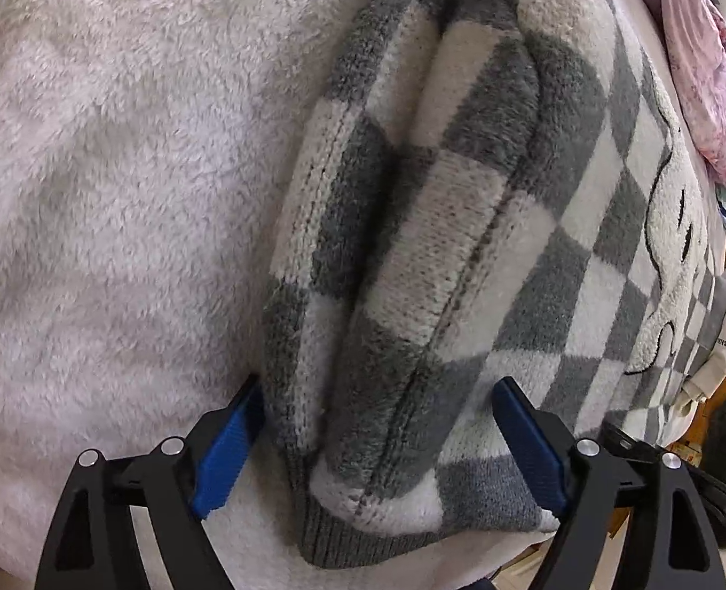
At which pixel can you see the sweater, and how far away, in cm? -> (435,280), 7.6 cm
